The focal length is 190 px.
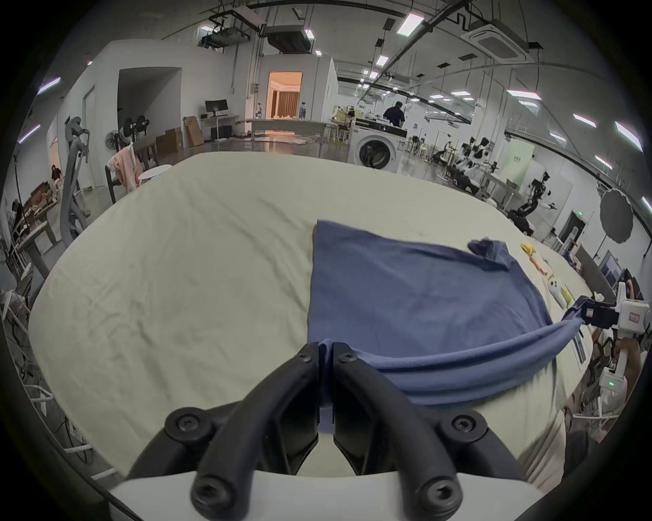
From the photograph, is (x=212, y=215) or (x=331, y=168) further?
(x=331, y=168)

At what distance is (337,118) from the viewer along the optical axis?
540.1 centimetres

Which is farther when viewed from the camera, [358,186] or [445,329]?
[358,186]

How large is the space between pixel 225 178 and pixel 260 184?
13.7 cm

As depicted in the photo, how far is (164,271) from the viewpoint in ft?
0.802

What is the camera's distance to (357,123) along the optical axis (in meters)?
1.659

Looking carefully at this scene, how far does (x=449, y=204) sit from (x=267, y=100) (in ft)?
23.527

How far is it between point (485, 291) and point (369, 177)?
24.22 inches

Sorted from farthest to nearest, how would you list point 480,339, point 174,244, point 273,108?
point 273,108, point 174,244, point 480,339

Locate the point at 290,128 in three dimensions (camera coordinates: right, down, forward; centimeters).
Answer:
(-35.2, -130.4, 158.8)

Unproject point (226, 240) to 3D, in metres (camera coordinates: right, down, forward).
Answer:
(-0.182, -0.038, 0.320)

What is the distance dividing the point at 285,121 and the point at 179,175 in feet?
4.633

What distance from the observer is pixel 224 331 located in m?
0.206

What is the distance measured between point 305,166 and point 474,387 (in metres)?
0.843

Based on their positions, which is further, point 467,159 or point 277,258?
point 467,159

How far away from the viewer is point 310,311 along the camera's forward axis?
249mm

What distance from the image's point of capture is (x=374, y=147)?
6.147ft

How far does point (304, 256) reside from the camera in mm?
322

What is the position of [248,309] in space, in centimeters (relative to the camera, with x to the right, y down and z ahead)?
(-10.3, 6.4, 23.5)

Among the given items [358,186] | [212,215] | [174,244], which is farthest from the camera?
[358,186]

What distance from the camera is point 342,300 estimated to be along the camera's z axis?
27.1 cm

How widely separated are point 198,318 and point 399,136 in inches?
88.91

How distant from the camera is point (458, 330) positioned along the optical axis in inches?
10.00
